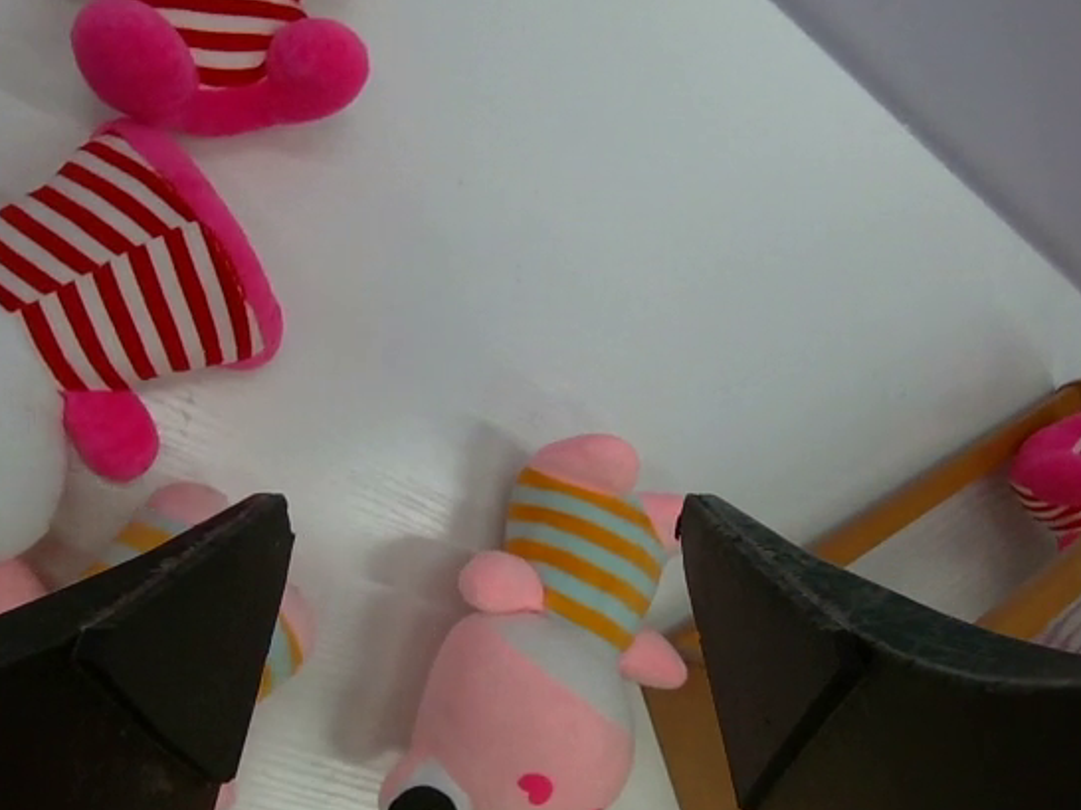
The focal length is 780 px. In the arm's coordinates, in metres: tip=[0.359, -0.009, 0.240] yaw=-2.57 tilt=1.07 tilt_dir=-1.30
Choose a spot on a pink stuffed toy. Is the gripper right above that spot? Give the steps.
Pink stuffed toy: pixel (195, 40)
Spot straight below the gripper: (263, 508)
Offset right in the picture ≈ -0.041 m
Offset up in the picture ≈ 0.178 m
Picture right, in the arm's axes = (cos(yaw), sin(yaw)) = (cos(-2.57), sin(-2.57)) = (-0.841, -0.541)
Picture up, in the arm's axes = (-sin(yaw), cos(yaw)) = (0.541, -0.841)
Move = offset right × picture right + offset up × picture up = -0.041 × (-0.841, -0.541) + 0.178 × (0.541, -0.841) = (0.131, -0.128) m
New position = tip + move = (0.359, -0.009) + (0.131, -0.128) = (0.490, -0.137) m
Length of the move = √(0.131² + (-0.128)²) = 0.183 m
Lined up (within 0.02 m)? 0.183 ≥ 0.02, so no
